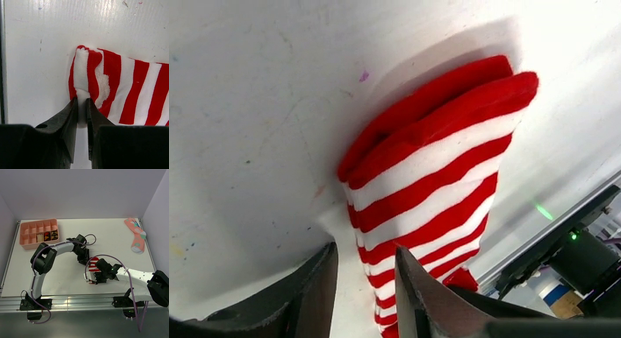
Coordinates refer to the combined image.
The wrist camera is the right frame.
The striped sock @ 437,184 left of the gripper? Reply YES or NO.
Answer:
NO
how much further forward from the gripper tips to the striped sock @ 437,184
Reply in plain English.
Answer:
The gripper's remaining advance to be level with the striped sock @ 437,184 is 0.015 m.
